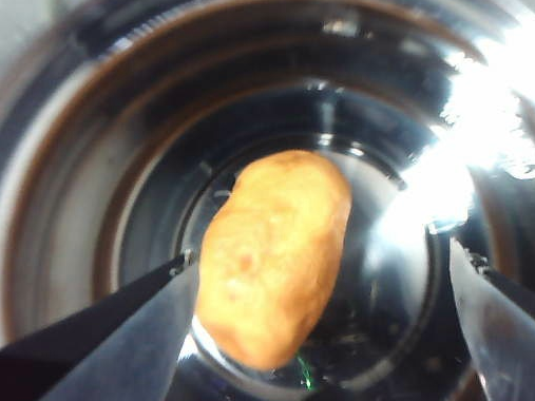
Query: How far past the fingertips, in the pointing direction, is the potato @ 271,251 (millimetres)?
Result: 43 millimetres
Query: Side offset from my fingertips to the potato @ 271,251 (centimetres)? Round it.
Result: left: 2 centimetres
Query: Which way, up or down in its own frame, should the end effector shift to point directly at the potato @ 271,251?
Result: down
